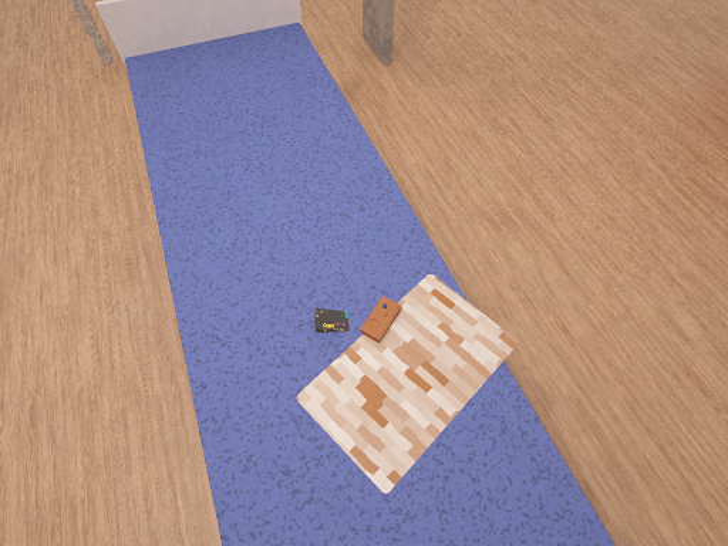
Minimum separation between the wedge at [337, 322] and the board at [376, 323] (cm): 2.4
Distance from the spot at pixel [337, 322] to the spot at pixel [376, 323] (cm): 8.4
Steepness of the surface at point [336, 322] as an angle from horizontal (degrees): 19
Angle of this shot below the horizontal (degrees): 57
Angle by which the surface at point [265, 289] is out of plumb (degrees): 90
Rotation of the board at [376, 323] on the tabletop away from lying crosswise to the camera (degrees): 58
